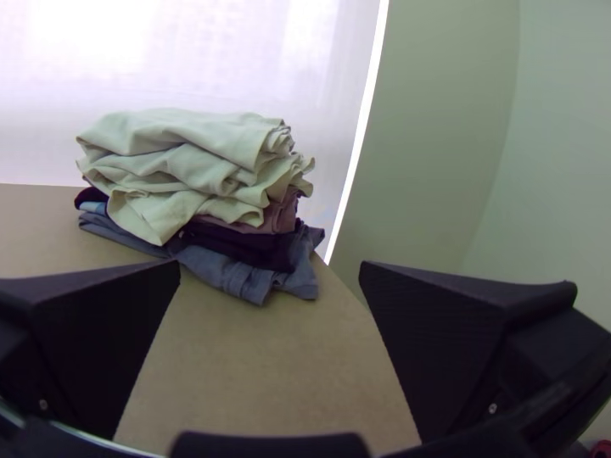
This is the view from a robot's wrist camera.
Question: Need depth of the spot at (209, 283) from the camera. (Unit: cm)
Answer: 30.3 centimeters

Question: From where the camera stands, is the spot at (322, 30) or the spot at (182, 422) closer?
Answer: the spot at (182, 422)

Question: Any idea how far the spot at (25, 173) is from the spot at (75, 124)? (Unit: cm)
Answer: 16.7 centimeters

